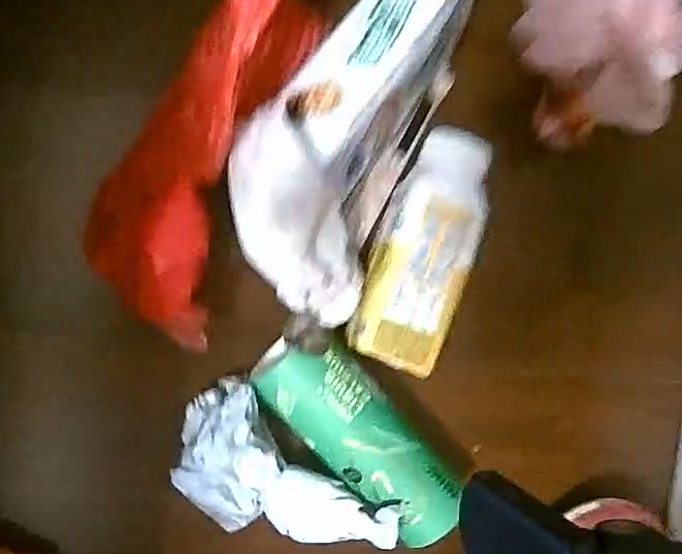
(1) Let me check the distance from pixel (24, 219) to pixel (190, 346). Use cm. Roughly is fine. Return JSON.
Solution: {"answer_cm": 11}
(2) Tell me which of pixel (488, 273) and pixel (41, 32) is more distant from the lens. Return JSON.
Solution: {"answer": "pixel (488, 273)"}
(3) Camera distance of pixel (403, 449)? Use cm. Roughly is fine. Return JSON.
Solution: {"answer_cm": 41}
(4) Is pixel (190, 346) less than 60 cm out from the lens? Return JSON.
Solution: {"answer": true}
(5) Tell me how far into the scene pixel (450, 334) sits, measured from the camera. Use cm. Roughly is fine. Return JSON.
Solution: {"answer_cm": 46}
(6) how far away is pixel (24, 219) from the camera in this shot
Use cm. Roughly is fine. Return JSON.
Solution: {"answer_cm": 39}
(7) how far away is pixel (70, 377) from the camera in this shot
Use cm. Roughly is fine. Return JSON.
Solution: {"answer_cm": 40}
